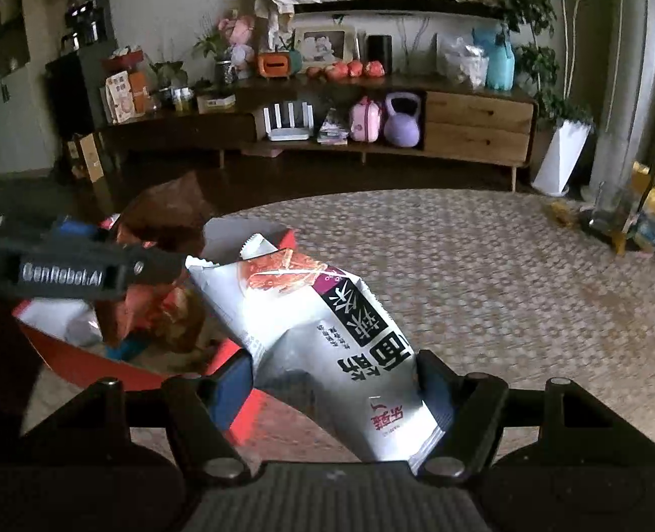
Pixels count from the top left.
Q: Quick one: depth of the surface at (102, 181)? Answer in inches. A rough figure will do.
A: ~84 in
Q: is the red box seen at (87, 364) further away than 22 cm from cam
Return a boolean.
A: True
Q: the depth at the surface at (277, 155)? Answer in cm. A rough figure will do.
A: ~209 cm
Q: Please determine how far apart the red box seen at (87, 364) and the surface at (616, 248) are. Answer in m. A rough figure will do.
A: ~0.76 m
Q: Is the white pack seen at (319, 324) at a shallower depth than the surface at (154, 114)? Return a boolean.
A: True
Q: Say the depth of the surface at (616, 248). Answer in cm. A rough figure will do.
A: ~50 cm
